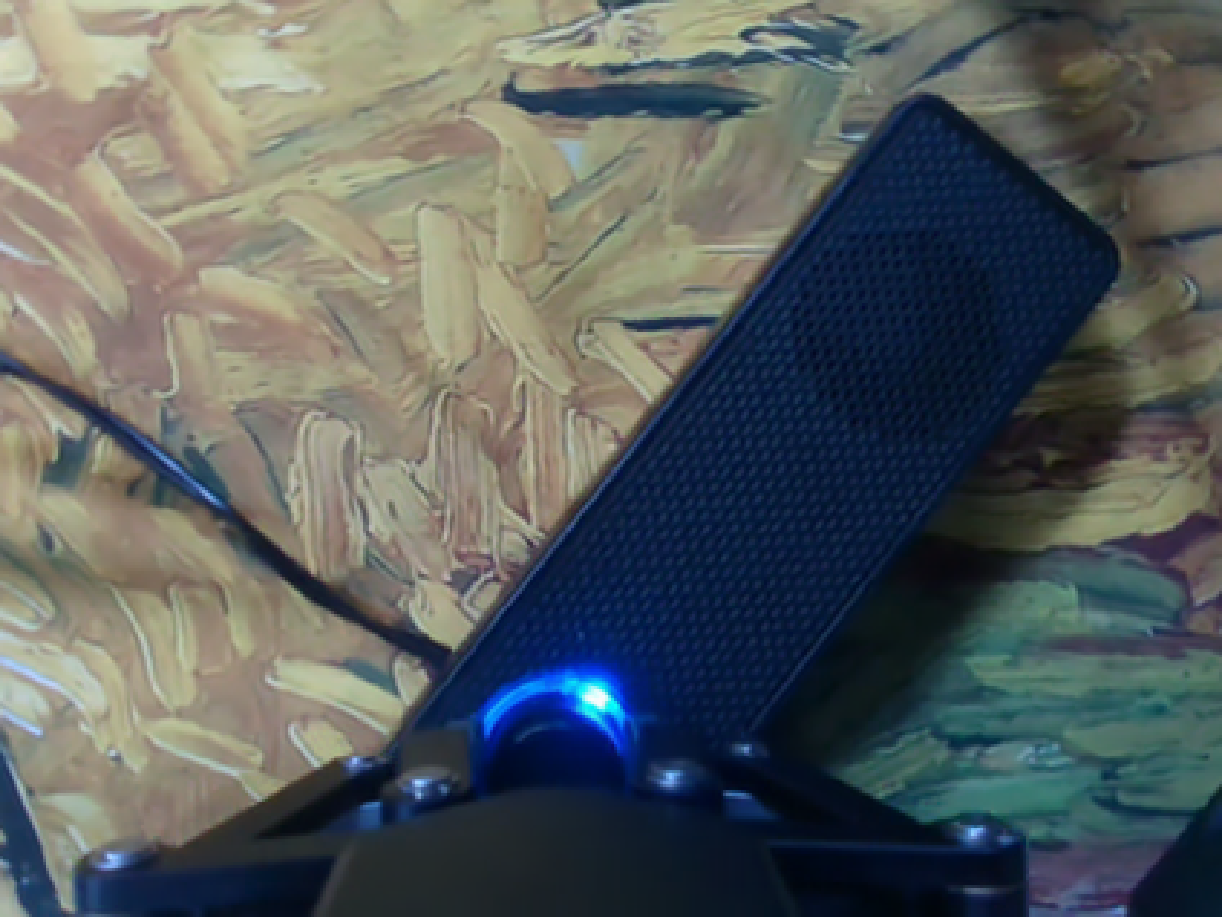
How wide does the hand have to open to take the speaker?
Approximately 5.6 cm.
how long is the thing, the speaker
About 13.5 cm, I think.
